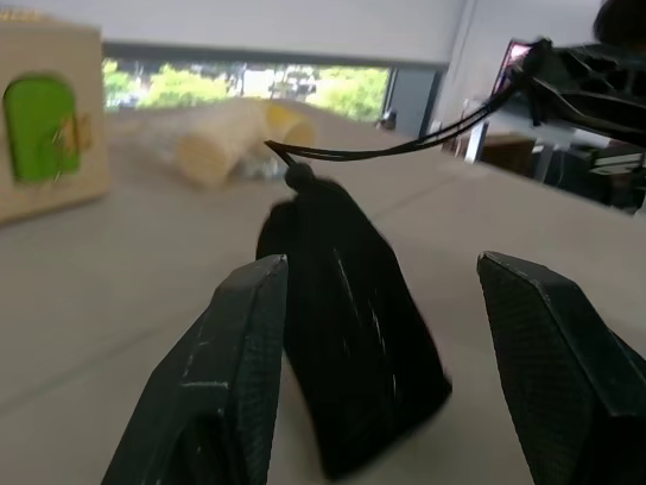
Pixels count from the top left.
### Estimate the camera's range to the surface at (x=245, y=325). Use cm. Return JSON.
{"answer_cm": 6.9}

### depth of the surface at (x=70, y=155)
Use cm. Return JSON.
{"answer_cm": 32.7}

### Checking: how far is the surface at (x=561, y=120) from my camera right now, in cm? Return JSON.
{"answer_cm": 15.4}

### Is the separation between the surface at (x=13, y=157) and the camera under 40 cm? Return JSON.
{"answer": true}

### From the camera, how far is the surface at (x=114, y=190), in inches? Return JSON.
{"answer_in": 15.2}

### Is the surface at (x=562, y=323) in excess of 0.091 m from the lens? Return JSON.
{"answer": false}

